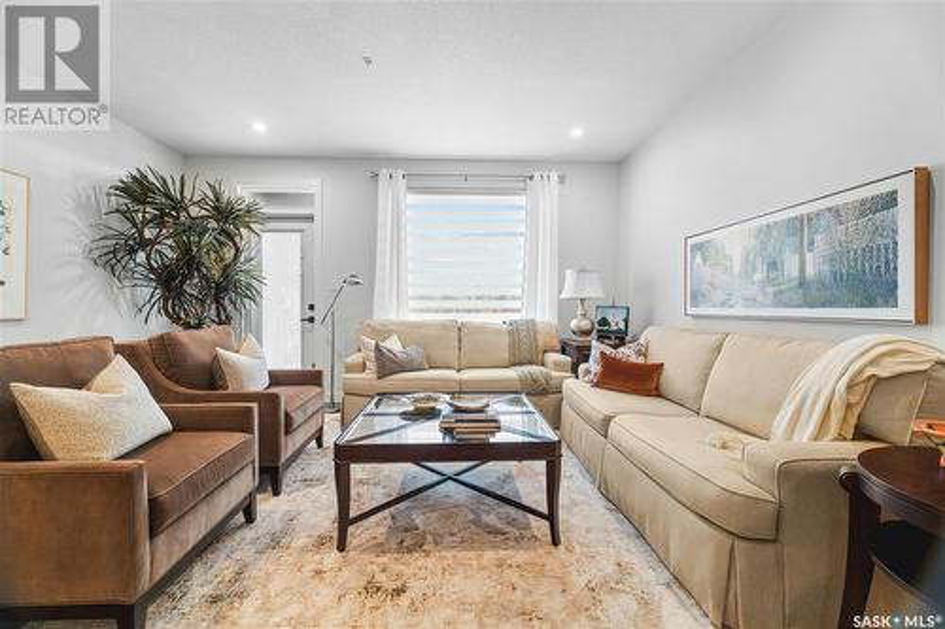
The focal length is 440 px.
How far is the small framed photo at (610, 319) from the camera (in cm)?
416.8
